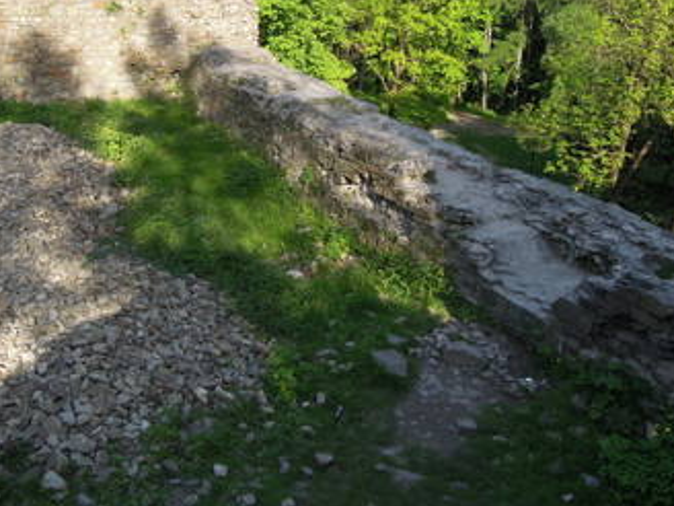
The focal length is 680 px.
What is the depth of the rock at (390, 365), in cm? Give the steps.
Edges: (371, 355), (408, 368)
Real size: about 28.1 cm
Size in pixels = sqrt((408 - 371)^2 + (368 - 355)^2) = 39 px
Distance from the camera = focal length * real size / size in pixels = 680 * 28.1 / 39 = 489.9 cm
